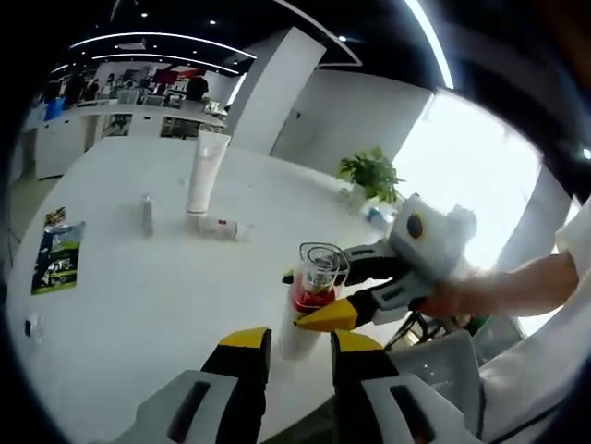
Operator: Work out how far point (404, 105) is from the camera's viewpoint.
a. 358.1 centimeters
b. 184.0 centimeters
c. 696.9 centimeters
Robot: b
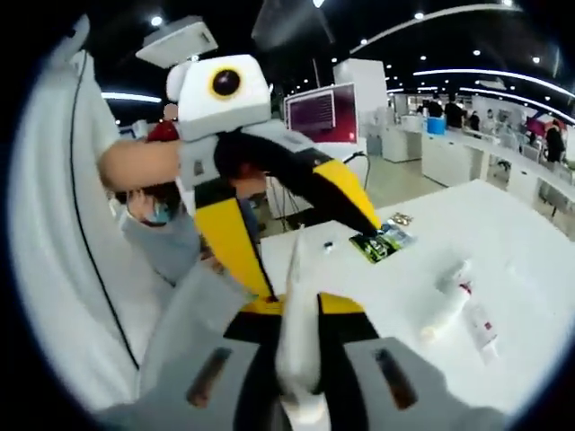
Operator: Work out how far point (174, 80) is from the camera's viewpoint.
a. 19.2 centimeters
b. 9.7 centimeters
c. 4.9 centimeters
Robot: b
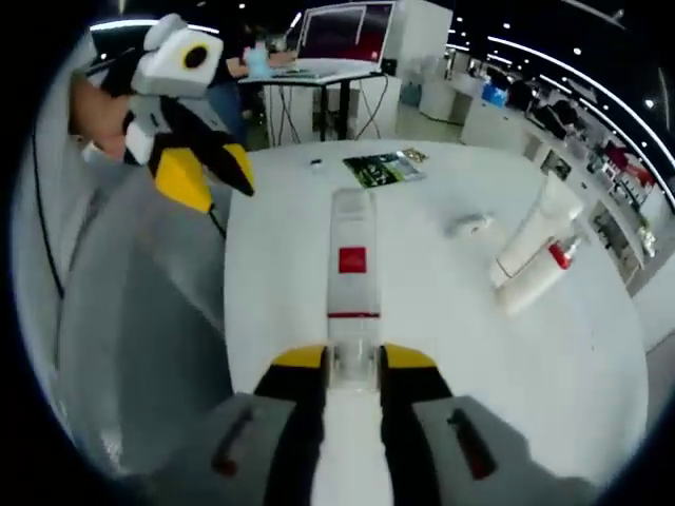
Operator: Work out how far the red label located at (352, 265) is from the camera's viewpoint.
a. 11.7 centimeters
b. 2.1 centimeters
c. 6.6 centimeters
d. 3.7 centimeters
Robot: a
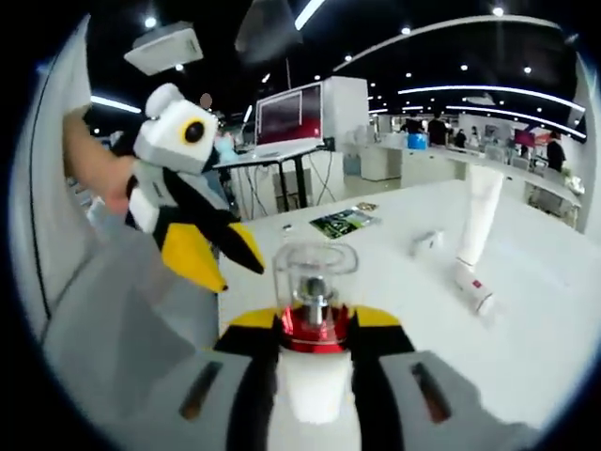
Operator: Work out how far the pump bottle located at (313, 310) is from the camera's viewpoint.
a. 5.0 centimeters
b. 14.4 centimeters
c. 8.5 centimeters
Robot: c
